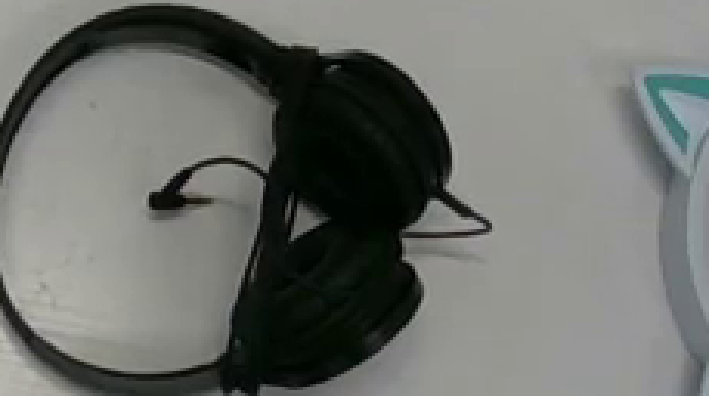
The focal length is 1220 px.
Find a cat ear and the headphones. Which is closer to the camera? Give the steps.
Cat ear: pixel (679, 100), depth: about 51.5 cm
Headphones: pixel (363, 140), depth: about 43.3 cm
Depths: 43.3 < 51.5
Answer: headphones
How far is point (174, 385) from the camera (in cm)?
44.5
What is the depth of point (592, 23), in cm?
53.5
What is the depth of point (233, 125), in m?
0.487
